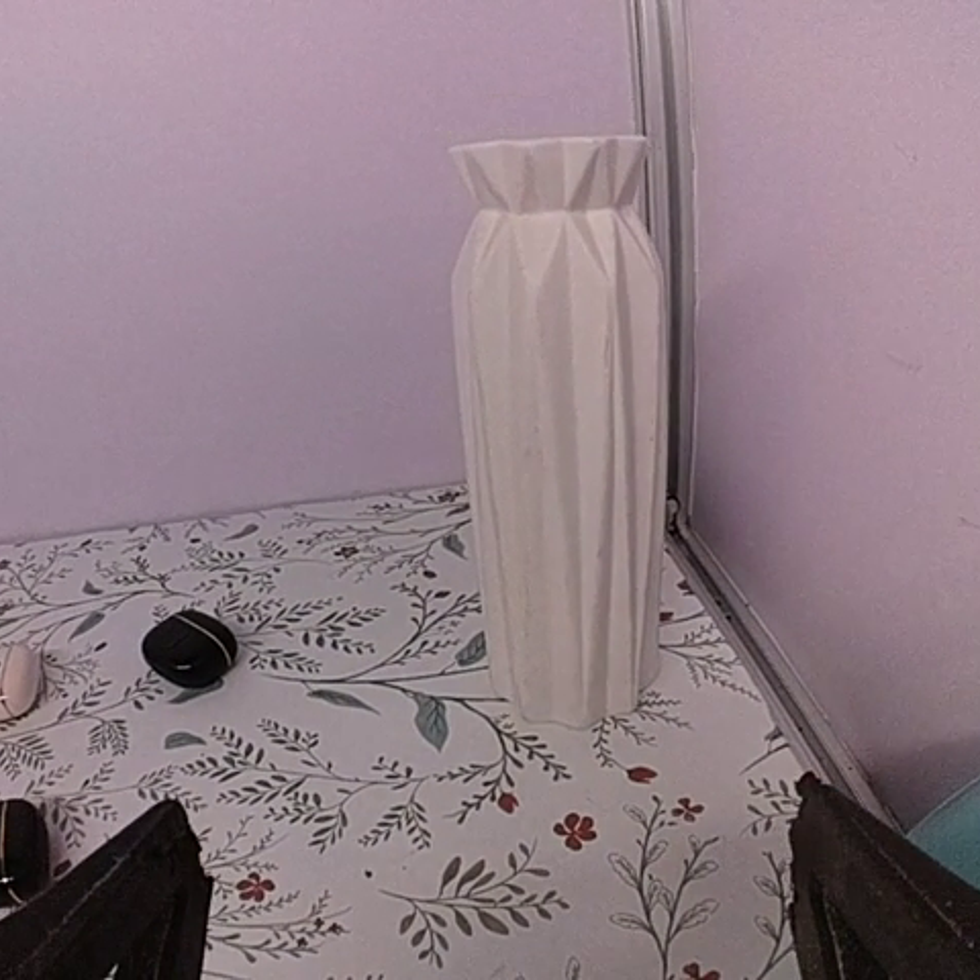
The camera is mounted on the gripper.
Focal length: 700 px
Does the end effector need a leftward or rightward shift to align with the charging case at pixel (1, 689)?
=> left
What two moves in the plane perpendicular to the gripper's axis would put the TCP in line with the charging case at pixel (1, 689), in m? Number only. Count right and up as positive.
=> (-0.264, -0.142)
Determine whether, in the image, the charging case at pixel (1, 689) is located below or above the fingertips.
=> above
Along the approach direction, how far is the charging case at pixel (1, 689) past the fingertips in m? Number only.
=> 0.168
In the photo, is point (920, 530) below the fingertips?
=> no
